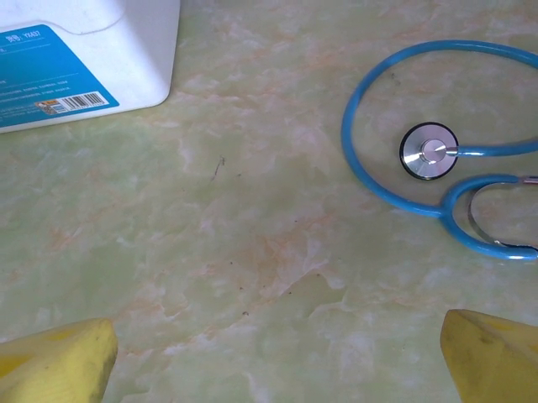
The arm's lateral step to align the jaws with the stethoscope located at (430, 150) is 12.2 centimeters right.
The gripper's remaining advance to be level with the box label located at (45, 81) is 25.6 centimeters.
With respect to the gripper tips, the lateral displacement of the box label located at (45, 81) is 21.5 centimeters left.
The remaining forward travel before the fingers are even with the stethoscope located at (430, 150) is 17.8 centimeters.
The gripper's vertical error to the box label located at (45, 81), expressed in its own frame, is 4.7 centimeters up.
